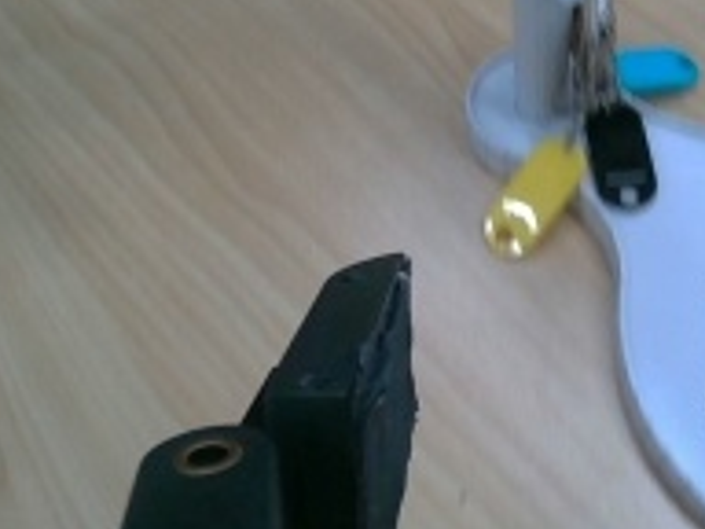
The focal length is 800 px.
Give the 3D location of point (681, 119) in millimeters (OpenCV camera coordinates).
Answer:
(129, -57, 297)

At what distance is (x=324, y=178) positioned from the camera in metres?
0.317

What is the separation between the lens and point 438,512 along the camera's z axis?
242 mm

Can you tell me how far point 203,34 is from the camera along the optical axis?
37.2 cm

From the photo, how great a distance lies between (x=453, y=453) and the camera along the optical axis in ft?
0.821

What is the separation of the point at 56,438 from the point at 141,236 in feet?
0.261

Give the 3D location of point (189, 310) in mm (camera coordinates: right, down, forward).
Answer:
(-56, 16, 298)

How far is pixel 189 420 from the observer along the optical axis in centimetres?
27.6

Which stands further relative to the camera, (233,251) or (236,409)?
(233,251)

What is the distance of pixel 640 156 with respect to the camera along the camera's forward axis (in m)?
0.271

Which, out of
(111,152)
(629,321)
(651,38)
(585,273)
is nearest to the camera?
(629,321)

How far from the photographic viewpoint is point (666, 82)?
11.62 inches

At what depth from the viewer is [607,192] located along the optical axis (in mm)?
269

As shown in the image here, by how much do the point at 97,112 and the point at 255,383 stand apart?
0.151m

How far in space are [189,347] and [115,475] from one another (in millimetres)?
47

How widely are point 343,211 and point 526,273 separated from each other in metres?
0.075

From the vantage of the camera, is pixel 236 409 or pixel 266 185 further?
pixel 266 185
